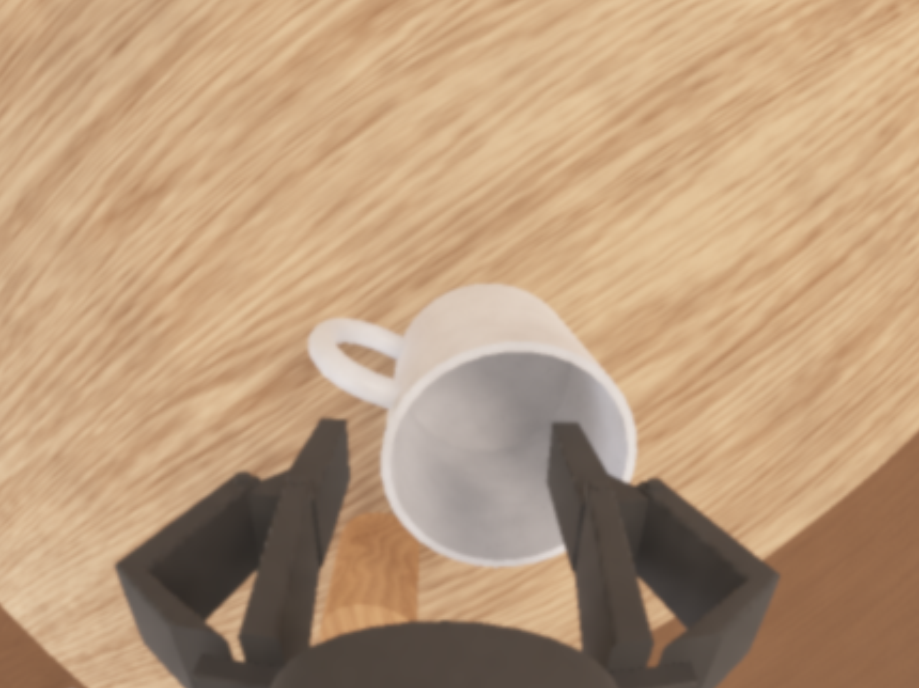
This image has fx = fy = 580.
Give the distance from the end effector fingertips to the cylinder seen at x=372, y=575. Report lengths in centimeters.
10.0 centimetres
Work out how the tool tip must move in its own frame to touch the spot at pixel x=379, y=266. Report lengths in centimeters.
Left: 3.2 centimetres, up: 4.4 centimetres, forward: 9.3 centimetres
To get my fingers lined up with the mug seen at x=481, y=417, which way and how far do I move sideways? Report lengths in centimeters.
Right: 1.5 centimetres
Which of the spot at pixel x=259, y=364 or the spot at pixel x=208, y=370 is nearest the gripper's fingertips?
The spot at pixel x=259, y=364
